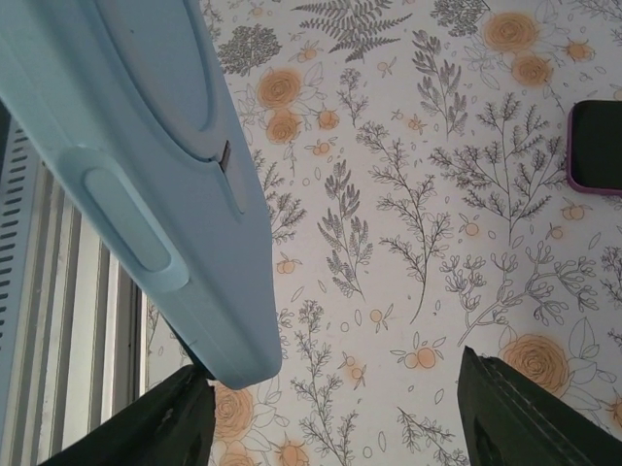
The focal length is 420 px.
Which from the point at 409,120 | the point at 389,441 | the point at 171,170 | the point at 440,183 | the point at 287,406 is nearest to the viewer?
the point at 171,170

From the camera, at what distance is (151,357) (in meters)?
0.31

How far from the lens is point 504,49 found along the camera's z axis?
1.059 ft

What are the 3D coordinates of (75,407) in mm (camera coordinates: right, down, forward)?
(-173, 128, 315)

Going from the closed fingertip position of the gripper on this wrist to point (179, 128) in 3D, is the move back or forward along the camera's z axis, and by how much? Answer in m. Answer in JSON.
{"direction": "back", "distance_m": 0.019}

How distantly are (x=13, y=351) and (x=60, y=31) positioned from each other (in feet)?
1.22

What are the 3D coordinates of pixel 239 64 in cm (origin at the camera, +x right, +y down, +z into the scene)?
(-6.4, -15.4, 38.6)

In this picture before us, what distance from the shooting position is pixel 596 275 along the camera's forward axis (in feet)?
0.83

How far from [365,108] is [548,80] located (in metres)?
0.14

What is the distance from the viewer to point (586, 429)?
59 mm

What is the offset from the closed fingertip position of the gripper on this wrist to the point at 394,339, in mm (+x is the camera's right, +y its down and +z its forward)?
(48, 36, 179)

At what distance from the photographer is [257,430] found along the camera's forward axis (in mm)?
278

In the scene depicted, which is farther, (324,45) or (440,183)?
(324,45)

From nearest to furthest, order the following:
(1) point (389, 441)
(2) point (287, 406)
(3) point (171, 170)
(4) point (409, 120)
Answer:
(3) point (171, 170), (1) point (389, 441), (2) point (287, 406), (4) point (409, 120)

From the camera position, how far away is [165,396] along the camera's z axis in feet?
0.25

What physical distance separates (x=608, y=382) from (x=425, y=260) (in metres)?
0.13

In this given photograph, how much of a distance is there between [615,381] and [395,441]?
136 mm

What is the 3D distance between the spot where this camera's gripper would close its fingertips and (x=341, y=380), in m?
0.19

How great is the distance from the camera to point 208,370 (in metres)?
0.09

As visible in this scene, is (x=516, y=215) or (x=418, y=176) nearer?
(x=516, y=215)

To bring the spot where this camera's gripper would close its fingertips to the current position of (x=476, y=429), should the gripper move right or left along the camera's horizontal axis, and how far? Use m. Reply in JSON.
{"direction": "right", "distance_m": 0.027}

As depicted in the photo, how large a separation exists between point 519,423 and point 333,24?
0.38 meters

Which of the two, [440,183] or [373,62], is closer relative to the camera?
[440,183]

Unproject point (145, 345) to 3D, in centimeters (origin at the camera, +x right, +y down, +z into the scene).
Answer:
(-12.3, 8.4, 31.9)

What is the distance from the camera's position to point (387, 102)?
0.33 m

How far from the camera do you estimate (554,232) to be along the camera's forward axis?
0.882ft

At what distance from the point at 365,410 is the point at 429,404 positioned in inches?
1.58
